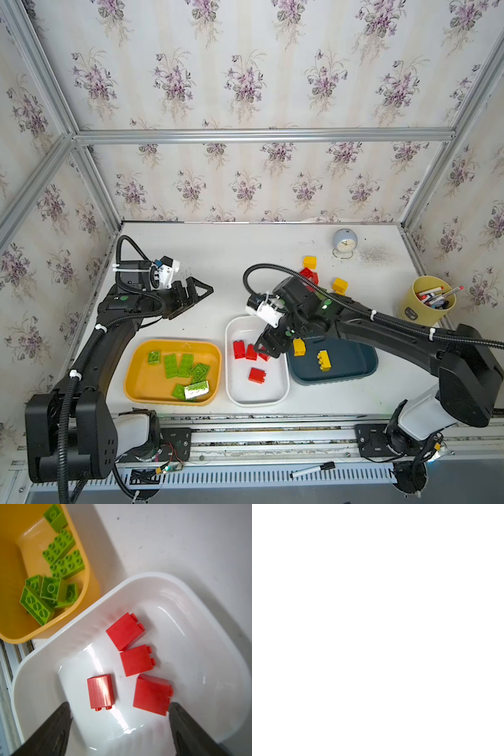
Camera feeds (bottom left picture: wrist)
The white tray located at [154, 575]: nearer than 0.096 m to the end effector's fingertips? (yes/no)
no
